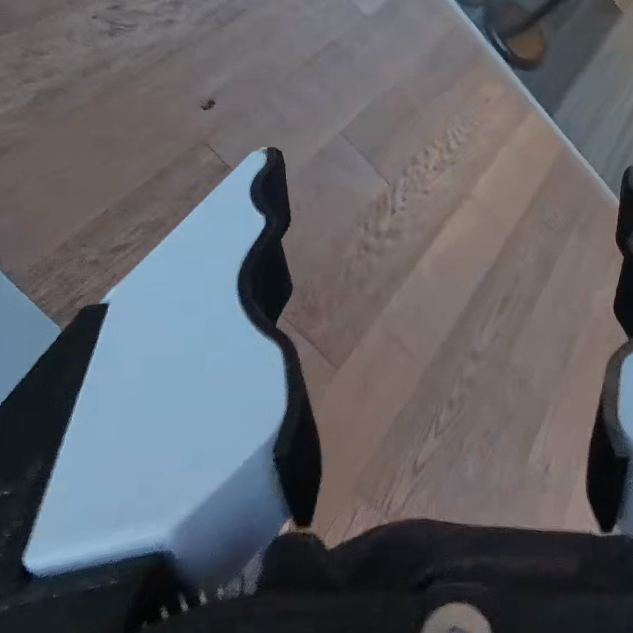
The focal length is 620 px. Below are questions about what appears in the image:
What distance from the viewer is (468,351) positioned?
1.458 meters

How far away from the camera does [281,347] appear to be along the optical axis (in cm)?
8.9

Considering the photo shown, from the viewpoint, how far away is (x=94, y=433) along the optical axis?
83 mm

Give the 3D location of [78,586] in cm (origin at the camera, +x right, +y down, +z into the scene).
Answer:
(-2.1, 2.4, 6.9)

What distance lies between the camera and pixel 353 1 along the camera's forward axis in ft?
5.046

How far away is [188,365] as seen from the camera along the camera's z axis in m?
0.089

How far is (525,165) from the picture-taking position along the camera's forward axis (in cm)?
169.9

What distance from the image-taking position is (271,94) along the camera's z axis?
137.3 cm

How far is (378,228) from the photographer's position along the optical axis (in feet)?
4.664

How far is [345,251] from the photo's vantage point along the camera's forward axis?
1373mm
